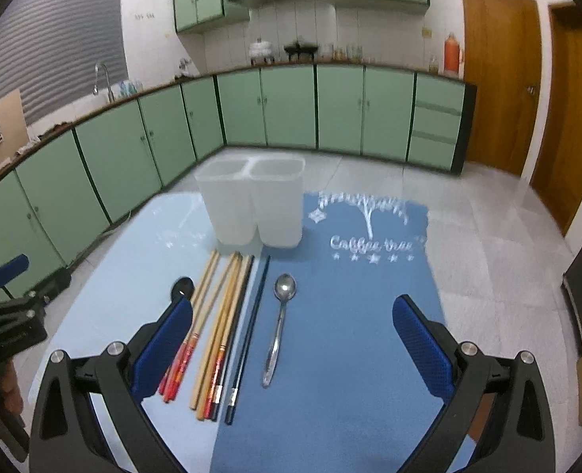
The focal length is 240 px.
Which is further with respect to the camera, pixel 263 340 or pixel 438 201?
pixel 438 201

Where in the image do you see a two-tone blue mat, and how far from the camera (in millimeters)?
(344, 328), 265 millimeters

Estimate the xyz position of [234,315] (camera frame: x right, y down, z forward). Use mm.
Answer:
(-69, 98, 284)

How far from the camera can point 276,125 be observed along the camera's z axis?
6.286 feet

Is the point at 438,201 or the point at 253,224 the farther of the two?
the point at 438,201

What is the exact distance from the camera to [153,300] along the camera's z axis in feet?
0.997

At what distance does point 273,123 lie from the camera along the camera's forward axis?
191.5cm

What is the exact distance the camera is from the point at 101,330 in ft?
0.845

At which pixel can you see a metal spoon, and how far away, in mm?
(280,320), 275 mm

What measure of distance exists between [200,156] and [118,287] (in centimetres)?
186.1

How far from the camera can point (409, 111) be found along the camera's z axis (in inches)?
55.81

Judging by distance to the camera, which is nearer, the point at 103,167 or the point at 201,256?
the point at 201,256

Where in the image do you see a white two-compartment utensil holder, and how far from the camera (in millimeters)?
(254, 205), 334 millimeters

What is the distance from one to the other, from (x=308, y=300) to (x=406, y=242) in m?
0.189

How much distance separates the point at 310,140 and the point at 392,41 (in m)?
1.229

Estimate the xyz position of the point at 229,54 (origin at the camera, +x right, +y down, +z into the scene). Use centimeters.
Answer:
(-68.6, -199.1, 205.3)

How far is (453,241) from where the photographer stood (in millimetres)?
1069

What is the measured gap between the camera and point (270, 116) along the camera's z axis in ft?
6.164

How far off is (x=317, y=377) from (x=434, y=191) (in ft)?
5.260

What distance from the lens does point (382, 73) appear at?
4.309 feet
